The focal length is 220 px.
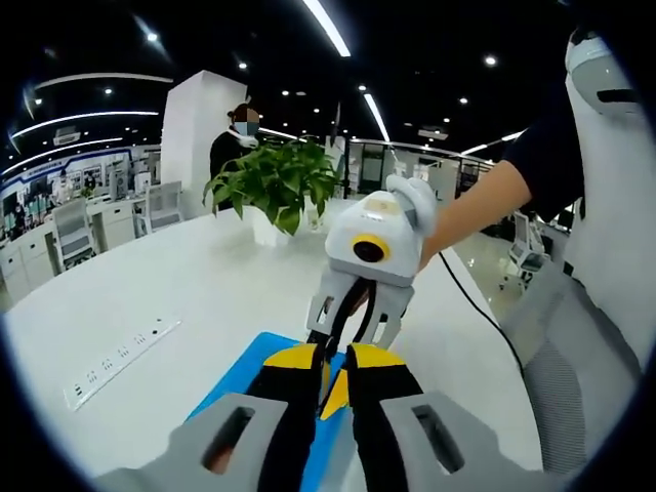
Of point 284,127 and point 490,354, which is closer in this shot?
point 490,354

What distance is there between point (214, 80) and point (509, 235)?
6.983 metres

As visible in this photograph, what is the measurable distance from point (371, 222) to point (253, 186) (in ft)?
1.540

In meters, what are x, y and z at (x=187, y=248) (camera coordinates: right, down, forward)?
(-0.464, 0.006, 0.579)

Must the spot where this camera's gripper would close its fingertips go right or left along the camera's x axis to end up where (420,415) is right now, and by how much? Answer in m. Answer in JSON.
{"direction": "right", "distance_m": 0.024}

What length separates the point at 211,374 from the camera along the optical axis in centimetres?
21.2

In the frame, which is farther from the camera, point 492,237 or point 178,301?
point 492,237

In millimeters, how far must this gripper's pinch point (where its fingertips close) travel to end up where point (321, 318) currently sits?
62

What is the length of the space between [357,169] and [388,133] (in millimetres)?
1385

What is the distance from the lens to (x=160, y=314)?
290 mm

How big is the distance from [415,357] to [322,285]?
0.204 meters

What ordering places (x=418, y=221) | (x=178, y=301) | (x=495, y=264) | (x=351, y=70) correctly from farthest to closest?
(x=495, y=264) > (x=351, y=70) > (x=178, y=301) > (x=418, y=221)

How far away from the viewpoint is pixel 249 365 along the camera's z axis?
0.206m

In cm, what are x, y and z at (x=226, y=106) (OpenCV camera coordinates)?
(-168.6, -222.8, 259.0)

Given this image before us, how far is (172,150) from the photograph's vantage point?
240.1 centimetres

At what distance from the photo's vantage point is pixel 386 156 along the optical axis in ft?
17.377

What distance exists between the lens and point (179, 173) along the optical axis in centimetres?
246.6

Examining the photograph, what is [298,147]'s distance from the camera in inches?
23.50

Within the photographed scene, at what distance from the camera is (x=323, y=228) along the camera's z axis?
895mm

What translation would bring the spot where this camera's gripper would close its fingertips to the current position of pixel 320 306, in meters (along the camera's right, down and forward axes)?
(-0.014, -0.008, 0.063)

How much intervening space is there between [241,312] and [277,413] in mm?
331

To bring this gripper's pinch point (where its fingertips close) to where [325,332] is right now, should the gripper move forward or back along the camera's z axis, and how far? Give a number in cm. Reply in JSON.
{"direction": "forward", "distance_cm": 4.9}

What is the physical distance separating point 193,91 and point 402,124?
4888 millimetres

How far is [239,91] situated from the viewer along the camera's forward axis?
2703mm

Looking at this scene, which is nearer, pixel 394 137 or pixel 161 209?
pixel 161 209

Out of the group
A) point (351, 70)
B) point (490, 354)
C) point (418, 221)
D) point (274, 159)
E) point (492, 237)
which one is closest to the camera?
point (418, 221)

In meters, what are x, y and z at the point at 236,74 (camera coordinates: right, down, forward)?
(-1.569, -2.812, 2.424)
